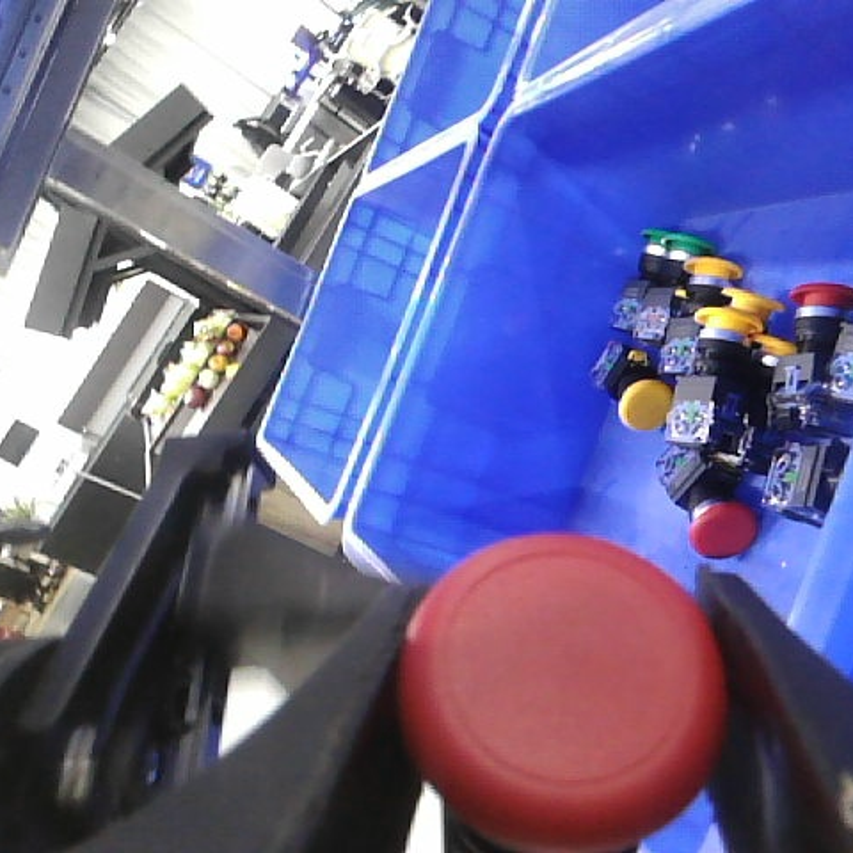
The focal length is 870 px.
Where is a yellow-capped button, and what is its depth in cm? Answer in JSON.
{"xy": [644, 407], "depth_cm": 58.3}
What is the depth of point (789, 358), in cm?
46.0
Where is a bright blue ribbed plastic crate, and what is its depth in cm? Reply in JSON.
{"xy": [395, 231], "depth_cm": 101.4}
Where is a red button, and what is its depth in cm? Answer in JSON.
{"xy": [564, 683], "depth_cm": 9.4}
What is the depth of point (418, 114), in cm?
102.4
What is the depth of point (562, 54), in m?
0.604
